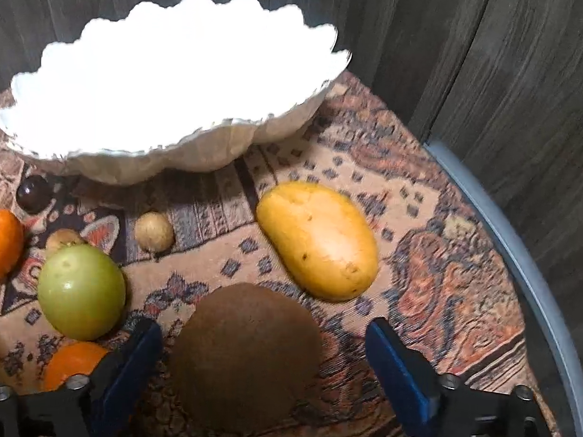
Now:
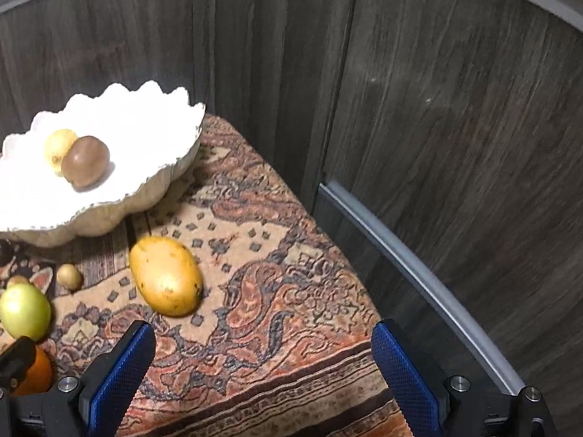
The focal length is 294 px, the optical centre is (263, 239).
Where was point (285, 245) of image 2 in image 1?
[440, 213]
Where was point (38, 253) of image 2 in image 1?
[93, 193]
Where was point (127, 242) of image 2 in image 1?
[240, 186]
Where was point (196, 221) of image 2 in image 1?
[334, 167]
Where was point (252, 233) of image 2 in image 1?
[404, 193]
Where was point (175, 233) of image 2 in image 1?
[311, 180]
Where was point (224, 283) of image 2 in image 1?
[389, 255]
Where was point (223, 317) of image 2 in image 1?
[394, 302]
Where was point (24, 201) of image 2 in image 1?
[69, 125]
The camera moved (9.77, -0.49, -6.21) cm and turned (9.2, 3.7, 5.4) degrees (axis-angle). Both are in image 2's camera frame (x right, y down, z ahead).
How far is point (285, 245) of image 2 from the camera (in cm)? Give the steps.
Match in image 1: (440, 213)
Lens distortion: too large to triangulate
Estimated depth ≈ 25.9 cm
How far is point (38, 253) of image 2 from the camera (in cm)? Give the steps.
Match in image 1: (93, 193)
Lens distortion: too large to triangulate
Estimated depth ≈ 23.9 cm
